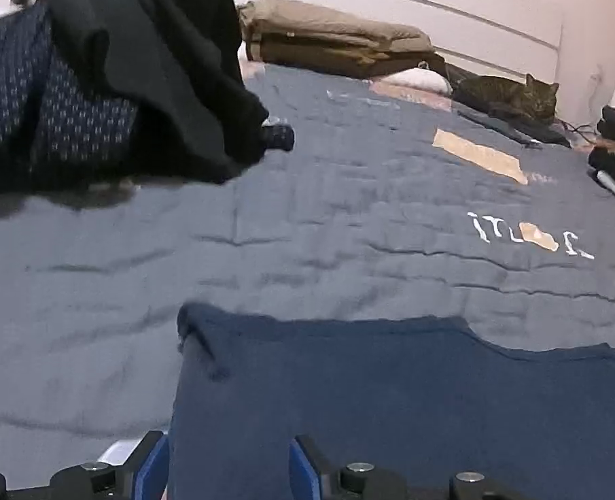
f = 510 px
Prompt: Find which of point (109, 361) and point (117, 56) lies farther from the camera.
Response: point (117, 56)

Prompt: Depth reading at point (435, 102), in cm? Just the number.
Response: 138.4

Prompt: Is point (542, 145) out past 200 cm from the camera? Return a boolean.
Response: false

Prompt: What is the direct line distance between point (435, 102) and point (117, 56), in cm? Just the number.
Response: 110.4

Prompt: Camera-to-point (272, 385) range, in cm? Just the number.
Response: 24.4

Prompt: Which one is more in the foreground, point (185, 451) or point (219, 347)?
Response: point (185, 451)

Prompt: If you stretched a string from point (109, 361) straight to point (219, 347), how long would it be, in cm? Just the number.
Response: 7.1

